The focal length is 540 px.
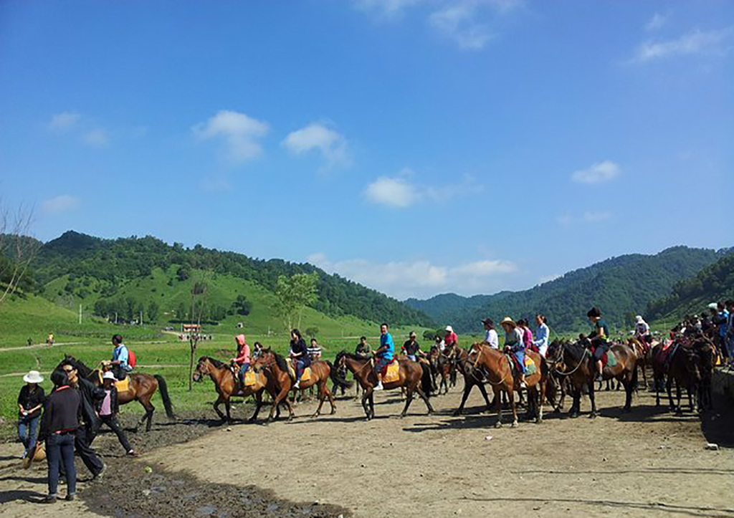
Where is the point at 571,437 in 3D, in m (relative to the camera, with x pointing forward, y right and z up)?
(12.71, 4.78, -4.17)

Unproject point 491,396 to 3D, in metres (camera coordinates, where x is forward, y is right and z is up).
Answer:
(22.38, 5.11, -5.66)

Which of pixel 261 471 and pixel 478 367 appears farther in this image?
pixel 478 367

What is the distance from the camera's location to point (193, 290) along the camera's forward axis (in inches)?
1187

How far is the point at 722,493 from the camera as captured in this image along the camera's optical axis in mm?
7941

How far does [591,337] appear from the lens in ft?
53.4

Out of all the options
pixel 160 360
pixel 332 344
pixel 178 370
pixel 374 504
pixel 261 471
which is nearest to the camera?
pixel 374 504

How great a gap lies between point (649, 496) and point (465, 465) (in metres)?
3.48

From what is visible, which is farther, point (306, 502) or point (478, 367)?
point (478, 367)

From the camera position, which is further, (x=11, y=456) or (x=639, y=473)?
(x=11, y=456)

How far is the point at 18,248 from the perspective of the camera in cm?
1970

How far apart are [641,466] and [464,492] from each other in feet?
11.3

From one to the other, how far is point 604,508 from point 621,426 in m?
6.76

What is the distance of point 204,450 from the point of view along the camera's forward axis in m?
13.4

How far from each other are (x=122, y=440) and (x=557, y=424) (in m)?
10.9

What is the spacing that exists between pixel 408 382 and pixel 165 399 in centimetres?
766

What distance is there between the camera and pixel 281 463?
11.8 meters

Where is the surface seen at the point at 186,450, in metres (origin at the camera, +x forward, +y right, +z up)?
(13.49, -4.47, -4.74)

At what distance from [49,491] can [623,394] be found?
1857 centimetres

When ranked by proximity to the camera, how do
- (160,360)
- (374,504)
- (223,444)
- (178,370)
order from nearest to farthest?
(374,504) < (223,444) < (178,370) < (160,360)

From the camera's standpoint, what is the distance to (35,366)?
40188 mm

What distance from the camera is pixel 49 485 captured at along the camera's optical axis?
970 cm

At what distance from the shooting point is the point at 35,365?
40.5 m
